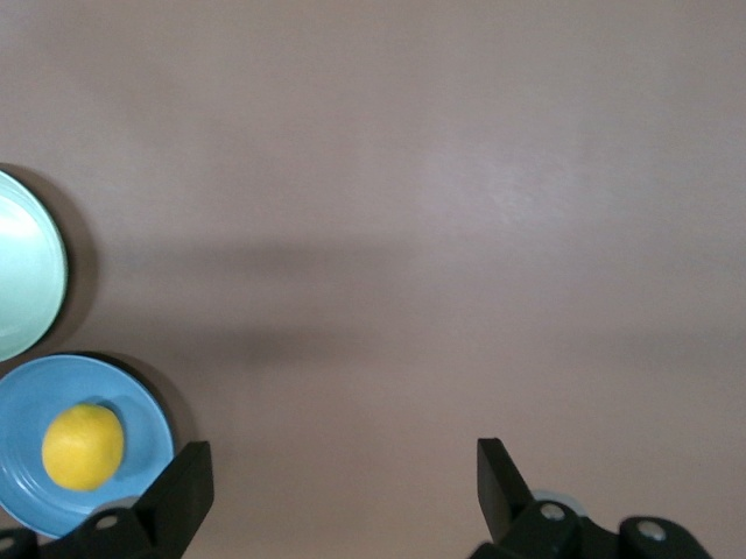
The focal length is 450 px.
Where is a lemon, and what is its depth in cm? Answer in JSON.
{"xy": [84, 439], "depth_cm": 41.1}
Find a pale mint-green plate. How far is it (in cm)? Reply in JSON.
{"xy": [32, 249], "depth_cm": 43.4}
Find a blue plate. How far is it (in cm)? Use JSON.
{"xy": [48, 384], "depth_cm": 45.2}
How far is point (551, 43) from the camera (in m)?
0.409
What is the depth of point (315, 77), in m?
0.419
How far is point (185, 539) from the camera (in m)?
0.128
